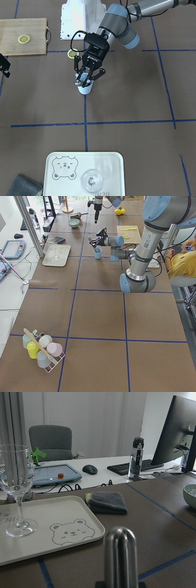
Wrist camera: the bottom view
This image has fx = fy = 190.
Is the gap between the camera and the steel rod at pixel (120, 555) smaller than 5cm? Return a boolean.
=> false
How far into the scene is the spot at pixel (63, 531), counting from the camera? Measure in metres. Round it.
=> That's 0.47m.
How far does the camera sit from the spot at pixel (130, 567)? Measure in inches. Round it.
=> It's about 4in away.
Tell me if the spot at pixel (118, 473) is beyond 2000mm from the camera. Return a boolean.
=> false
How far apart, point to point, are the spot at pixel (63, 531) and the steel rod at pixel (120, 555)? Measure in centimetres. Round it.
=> roughly 37cm
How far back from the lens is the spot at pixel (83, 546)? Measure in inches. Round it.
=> 17in or so.
